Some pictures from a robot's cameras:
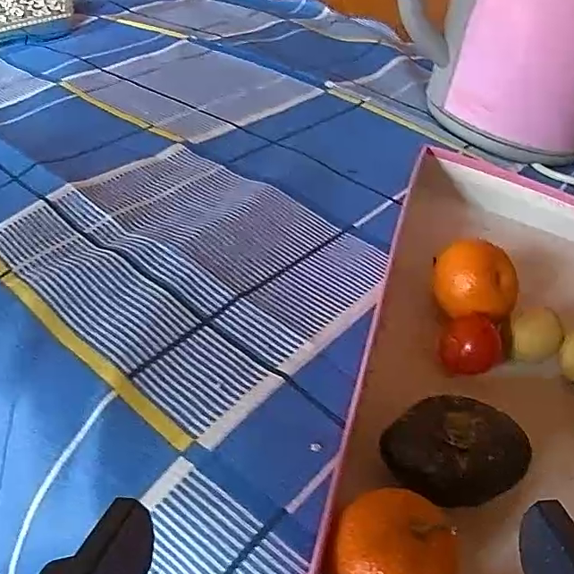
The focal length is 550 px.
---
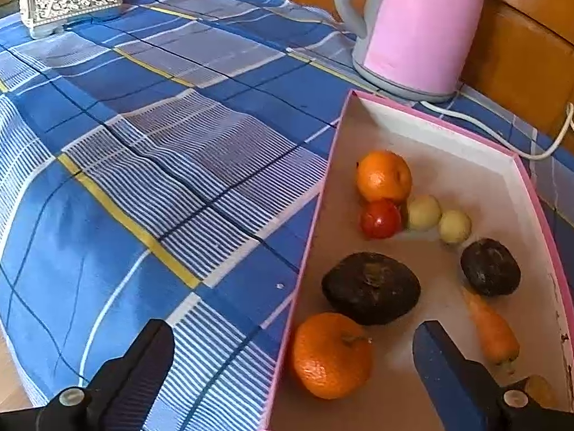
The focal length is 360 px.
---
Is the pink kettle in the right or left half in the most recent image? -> right
